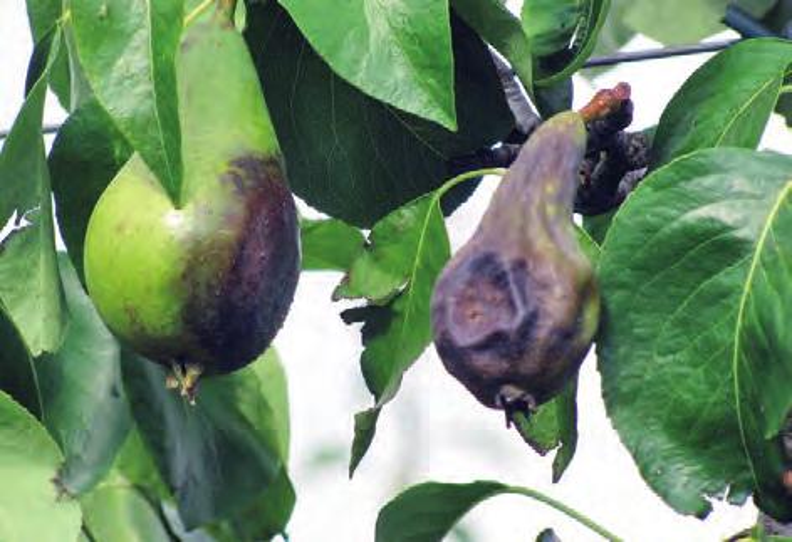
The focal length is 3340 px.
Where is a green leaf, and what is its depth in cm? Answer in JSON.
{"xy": [395, 301], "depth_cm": 91.9}
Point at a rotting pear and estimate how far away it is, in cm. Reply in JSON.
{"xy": [202, 235], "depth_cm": 81.4}
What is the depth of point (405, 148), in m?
0.945
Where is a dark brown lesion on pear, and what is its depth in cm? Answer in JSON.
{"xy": [245, 269], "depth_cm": 81.8}
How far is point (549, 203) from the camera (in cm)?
81.6
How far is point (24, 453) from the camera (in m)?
0.926
